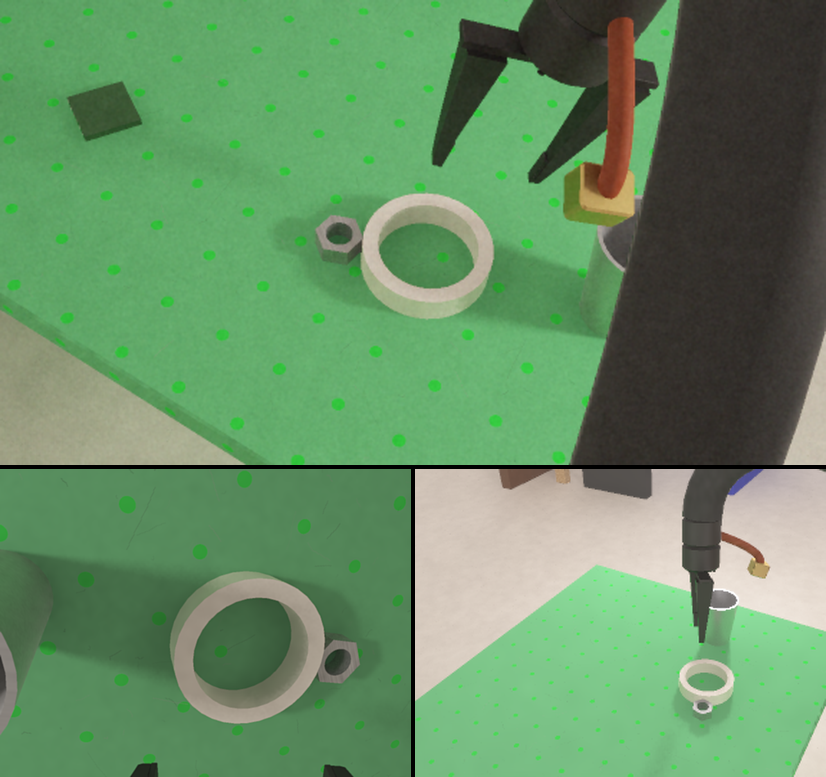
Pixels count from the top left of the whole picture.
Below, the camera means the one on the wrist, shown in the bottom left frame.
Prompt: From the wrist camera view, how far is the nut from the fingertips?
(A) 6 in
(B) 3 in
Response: A

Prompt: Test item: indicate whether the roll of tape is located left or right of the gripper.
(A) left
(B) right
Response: B

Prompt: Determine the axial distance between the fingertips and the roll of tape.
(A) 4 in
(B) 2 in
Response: A

